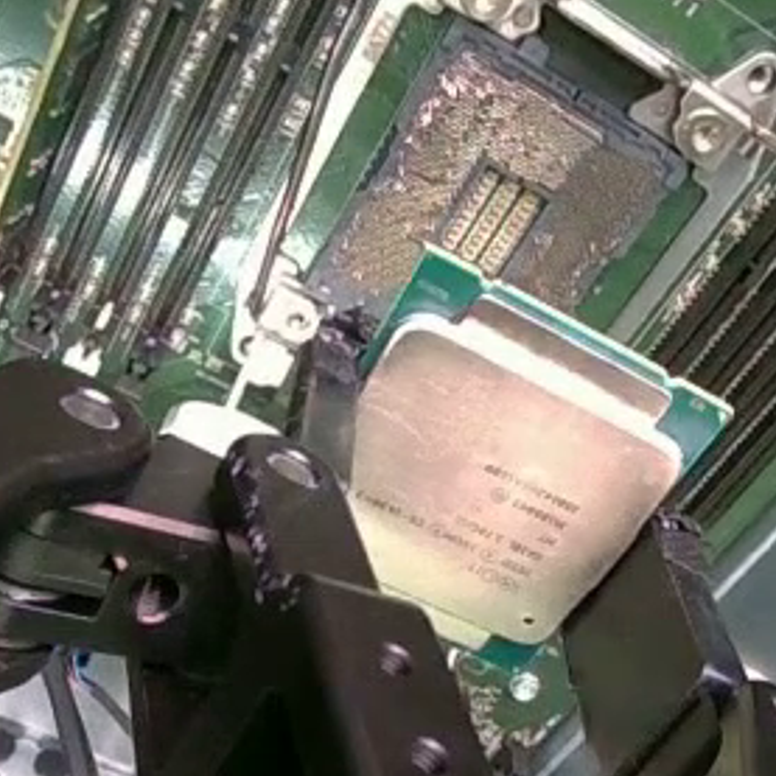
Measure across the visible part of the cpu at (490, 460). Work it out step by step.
Real span ≈ 4.2 cm
Opposite edges: (363, 387), (630, 540)
Apparent span = √((630 − 363)² + (540 − 387)²) = 308 px
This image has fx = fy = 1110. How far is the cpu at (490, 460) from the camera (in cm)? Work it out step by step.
Distance = focal length × real span ÷ apparent span = 1110 × 4.2 ÷ 308 = 15.1 cm
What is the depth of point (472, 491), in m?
0.146
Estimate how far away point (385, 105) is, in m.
0.199
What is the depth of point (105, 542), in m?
0.103
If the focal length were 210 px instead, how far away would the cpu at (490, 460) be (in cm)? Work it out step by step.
Distance = focal length × real span ÷ apparent span = 210 × 4.2 ÷ 308 = 2.9 cm
